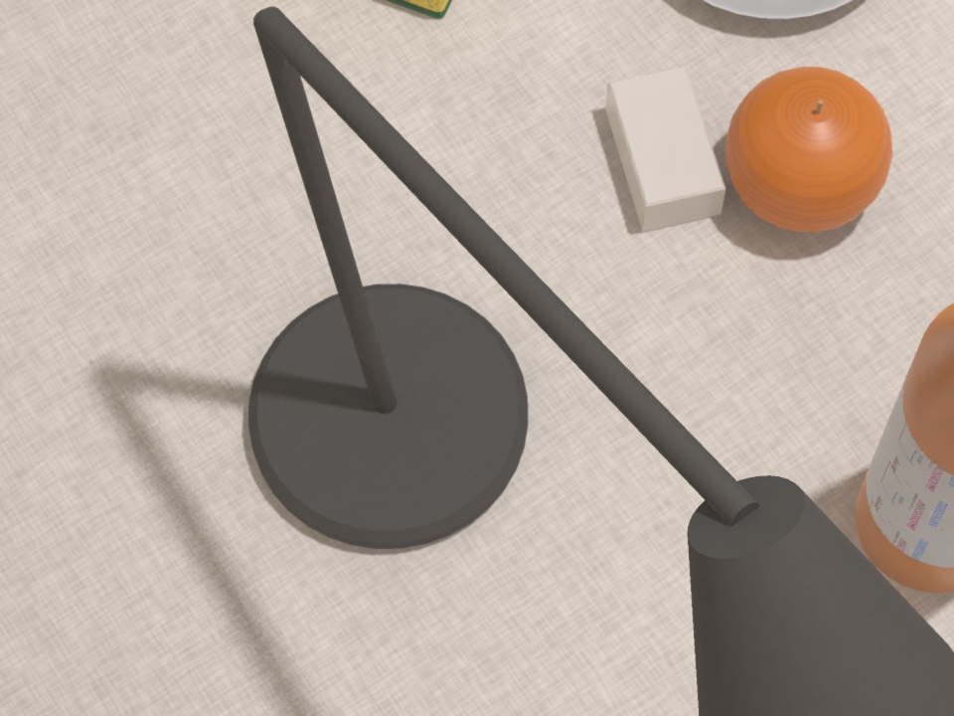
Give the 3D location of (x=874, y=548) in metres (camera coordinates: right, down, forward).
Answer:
(0.192, 0.092, 1.137)

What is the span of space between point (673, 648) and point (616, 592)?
0.039 m

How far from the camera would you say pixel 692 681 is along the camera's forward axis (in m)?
1.127

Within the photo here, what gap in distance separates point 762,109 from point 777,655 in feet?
1.556

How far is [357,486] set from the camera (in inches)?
45.22

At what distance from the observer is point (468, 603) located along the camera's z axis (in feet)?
3.751

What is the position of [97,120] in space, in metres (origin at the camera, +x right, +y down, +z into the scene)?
(-0.202, -0.126, 1.251)

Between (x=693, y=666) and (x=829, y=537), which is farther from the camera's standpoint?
(x=693, y=666)

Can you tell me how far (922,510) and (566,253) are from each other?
255 millimetres

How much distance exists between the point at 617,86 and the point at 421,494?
243 mm

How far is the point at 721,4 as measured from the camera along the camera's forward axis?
49.29 inches

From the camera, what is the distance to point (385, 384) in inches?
45.01

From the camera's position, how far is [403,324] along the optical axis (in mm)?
1183

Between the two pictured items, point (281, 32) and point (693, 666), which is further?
point (693, 666)

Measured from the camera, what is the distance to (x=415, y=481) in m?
1.149

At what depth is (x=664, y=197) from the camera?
1.195 m

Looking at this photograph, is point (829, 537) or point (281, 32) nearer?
point (829, 537)

